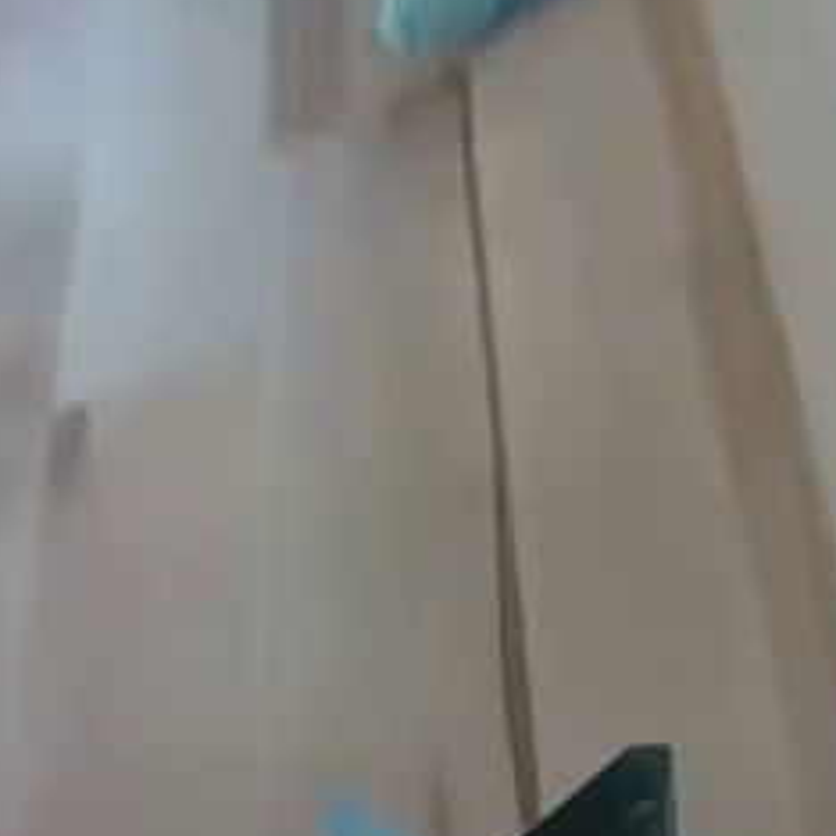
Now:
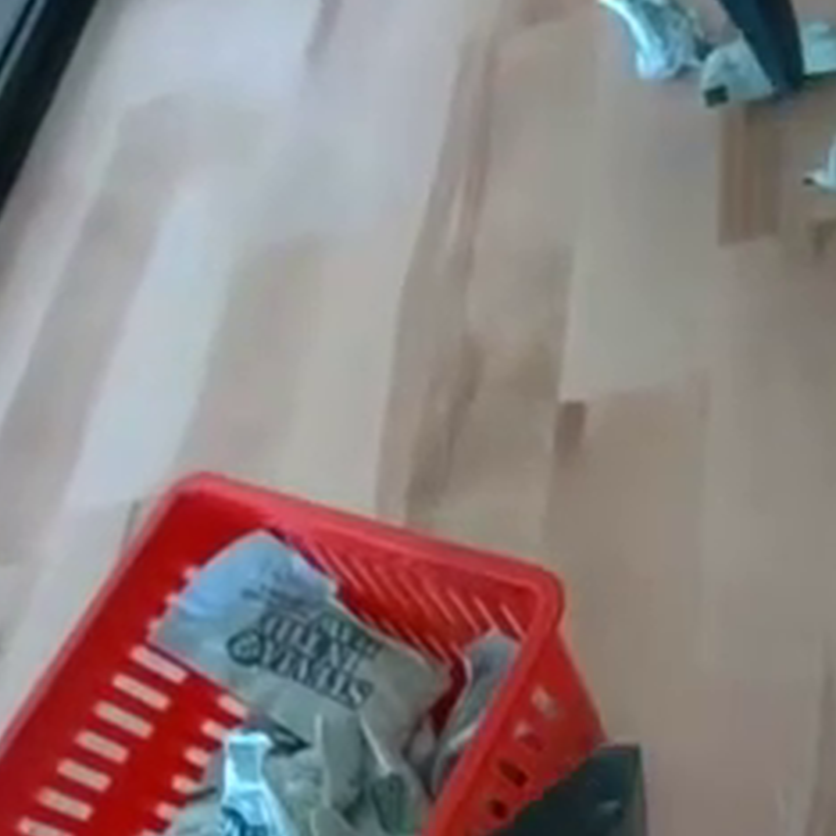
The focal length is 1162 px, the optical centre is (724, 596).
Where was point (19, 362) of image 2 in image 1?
out of view
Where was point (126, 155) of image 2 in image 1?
out of view
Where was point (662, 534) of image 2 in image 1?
[195, 581]
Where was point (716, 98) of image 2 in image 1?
out of view
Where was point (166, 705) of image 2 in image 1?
out of view
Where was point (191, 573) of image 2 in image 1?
out of view
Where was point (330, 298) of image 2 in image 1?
out of view
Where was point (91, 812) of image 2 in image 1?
out of view
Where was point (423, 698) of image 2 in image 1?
out of view
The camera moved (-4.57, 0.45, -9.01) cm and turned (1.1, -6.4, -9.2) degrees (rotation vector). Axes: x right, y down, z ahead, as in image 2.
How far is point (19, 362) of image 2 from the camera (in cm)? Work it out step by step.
In image 1: out of view, so can't triangulate
Estimated depth ≈ 40.7 cm
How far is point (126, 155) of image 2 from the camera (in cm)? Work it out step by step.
In image 1: out of view, so can't triangulate
Estimated depth ≈ 45.2 cm
